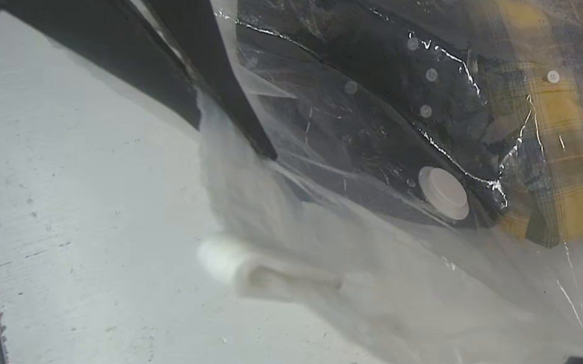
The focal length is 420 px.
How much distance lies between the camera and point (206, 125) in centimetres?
16.5

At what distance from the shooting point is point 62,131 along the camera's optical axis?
1.247ft

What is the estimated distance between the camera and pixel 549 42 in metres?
0.349

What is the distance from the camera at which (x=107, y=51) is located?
0.135 m

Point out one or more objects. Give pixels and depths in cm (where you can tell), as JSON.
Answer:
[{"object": "vacuum bag", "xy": [450, 297]}, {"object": "white valve cap", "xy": [441, 191]}, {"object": "table", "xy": [96, 266], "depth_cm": 36.4}, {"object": "dark garment", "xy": [354, 58]}]

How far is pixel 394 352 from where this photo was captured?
0.359 metres

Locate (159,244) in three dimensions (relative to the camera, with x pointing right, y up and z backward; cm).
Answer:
(-9.4, -4.2, -37.0)

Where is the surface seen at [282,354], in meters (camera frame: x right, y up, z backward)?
(-0.001, -0.125, -0.362)

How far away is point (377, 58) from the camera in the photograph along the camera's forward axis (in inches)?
12.46

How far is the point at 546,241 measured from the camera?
1.091ft

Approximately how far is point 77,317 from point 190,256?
0.251 ft

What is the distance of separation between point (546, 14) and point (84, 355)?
46.8cm

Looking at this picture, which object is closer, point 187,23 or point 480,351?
point 187,23

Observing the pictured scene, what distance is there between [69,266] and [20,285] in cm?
2.8

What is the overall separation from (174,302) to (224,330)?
0.041 metres

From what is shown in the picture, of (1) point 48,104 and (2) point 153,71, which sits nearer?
(2) point 153,71

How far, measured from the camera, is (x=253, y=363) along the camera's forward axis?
35.9 centimetres
